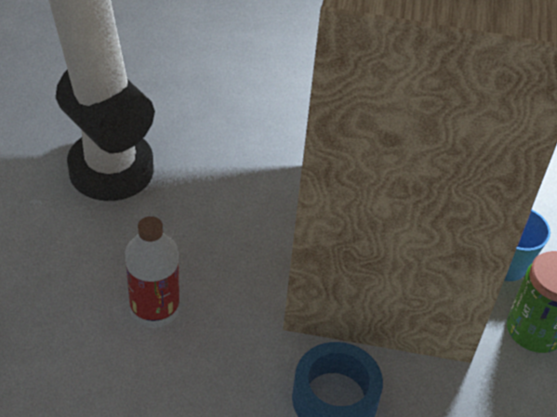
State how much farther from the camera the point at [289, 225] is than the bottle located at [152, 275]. Compared with the bottle located at [152, 275], the point at [289, 225] is farther from the lens by 21.8 cm.
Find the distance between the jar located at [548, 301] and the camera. Looking through the camera, the jar located at [548, 301] is about 118.8 cm away.
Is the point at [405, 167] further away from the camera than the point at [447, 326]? No
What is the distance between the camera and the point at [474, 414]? The point at [474, 414] appears at a camera distance of 119.9 cm.
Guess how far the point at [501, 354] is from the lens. The camera is separated from the point at [501, 354] by 126.3 cm.
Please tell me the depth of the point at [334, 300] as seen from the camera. Measured from the camera, the point at [334, 300] is 120.1 cm away.
